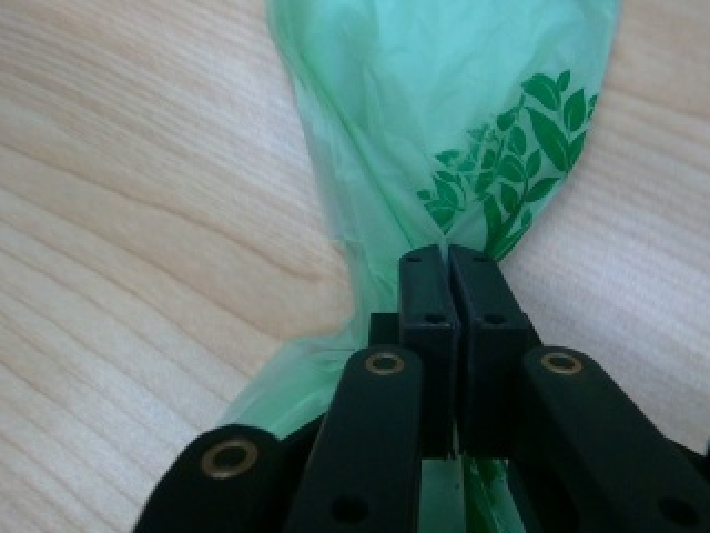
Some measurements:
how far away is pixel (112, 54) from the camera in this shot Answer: 5.5 inches
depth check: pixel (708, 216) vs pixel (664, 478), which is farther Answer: pixel (708, 216)
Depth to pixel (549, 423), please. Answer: 2.4 inches
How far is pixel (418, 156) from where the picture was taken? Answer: 4.2 inches
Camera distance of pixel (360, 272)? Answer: 4.0 inches
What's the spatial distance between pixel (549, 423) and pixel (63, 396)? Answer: 4.3 inches
